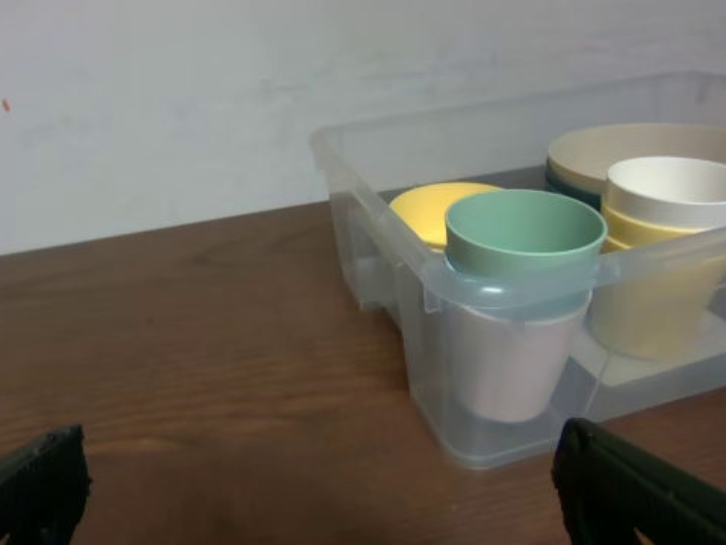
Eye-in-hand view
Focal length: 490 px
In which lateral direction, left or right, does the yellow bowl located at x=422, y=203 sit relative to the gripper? Right
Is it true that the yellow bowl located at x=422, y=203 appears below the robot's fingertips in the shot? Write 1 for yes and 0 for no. 0
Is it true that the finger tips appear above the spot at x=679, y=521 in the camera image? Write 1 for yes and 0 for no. 1
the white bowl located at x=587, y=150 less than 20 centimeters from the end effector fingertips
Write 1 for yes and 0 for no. 0
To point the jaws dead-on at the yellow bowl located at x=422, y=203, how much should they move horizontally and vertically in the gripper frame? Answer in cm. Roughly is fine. Right 10 centimeters / down 6 centimeters
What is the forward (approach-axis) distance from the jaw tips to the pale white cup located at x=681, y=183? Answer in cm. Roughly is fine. 22 centimeters
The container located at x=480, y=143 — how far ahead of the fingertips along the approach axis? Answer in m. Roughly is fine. 0.38 meters
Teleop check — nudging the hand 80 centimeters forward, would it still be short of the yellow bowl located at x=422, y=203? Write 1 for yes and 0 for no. 0
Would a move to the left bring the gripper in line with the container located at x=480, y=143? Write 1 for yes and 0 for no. 0
